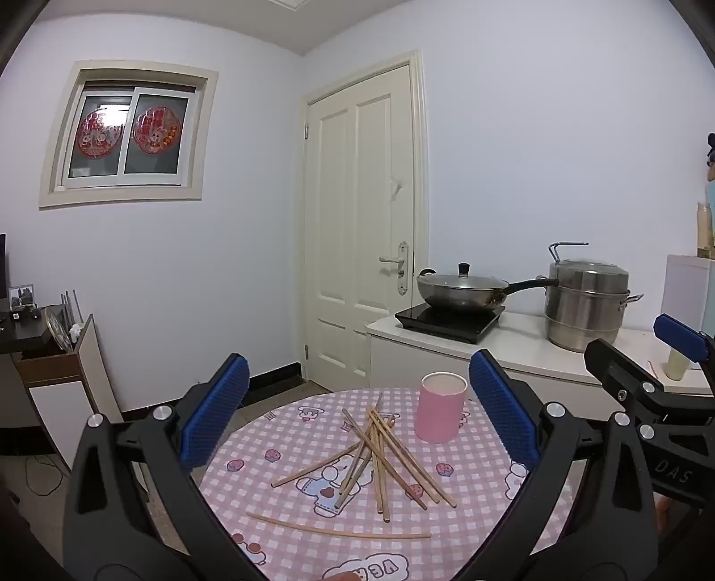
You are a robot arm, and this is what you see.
Find the depth of the surface at (320, 141). Answer in meters. No need to be exact.

1.6

distance from camera to the surface at (375, 179) in meters? No need to be exact.

1.4

Please compute the straight-line distance between the surface at (356, 124) and the surface at (147, 359). Answer in meters. No need to be exact.

1.8

The surface at (262, 396) is how far from the camera in meters? No need to be exact.

1.7

Range to the surface at (147, 359) in meters? No need to be exact.

1.2

need distance the surface at (320, 141) to the surface at (318, 275)
Answer in meters. No need to be exact.

0.9

Has the surface at (356, 124) got more than 3 meters of space between it and the camera?

no

